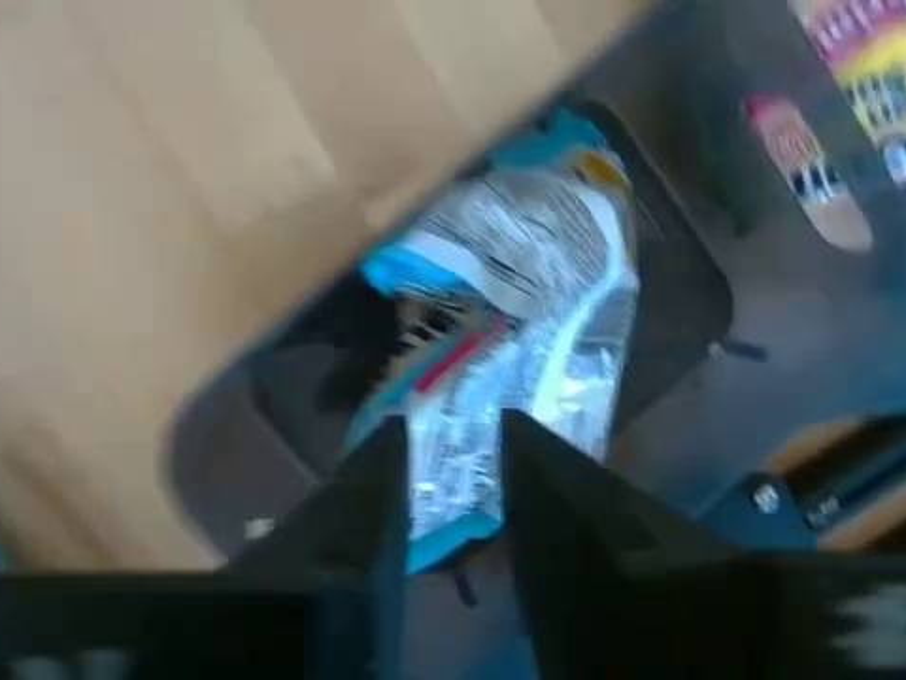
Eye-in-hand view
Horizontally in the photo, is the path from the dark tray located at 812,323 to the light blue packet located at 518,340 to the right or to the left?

Left.

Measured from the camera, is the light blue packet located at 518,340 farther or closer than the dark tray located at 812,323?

Closer.

